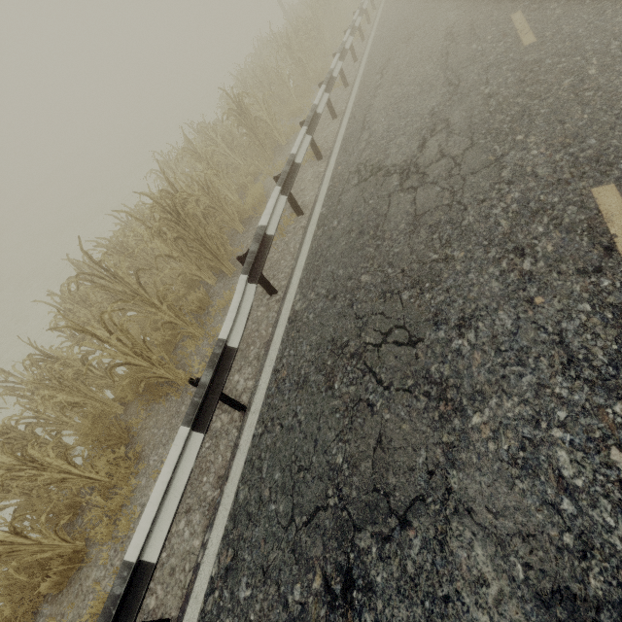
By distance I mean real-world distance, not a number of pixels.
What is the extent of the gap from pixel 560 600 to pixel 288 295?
388 cm

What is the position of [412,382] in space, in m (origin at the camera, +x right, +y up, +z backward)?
(0.94, -0.66, -2.88)

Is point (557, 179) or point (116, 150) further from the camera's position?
point (116, 150)

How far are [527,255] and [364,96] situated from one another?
6.85 metres

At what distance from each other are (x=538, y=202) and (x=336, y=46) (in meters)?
14.1

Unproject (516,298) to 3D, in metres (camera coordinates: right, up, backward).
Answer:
(1.88, 0.11, -2.84)

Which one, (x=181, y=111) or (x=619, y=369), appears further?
(x=181, y=111)

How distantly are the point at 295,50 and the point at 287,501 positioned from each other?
1344 centimetres

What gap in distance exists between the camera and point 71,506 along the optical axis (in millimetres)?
4367

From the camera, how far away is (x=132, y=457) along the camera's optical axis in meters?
4.30

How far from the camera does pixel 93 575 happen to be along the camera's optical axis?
3637 mm

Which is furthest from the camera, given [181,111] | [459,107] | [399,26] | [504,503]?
[181,111]

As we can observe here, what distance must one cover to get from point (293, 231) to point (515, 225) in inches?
146

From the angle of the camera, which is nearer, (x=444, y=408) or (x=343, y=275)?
(x=444, y=408)

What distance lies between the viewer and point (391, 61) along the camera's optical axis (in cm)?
830

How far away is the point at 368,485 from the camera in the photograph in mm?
2566

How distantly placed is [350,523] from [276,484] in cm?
83

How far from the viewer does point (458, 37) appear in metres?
6.95

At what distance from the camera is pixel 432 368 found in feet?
9.37

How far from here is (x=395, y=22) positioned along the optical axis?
33.8ft

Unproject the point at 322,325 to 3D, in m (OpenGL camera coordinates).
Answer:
(0.14, -0.18, -3.93)

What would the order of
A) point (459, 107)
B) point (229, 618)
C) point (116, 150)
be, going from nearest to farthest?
1. point (229, 618)
2. point (459, 107)
3. point (116, 150)
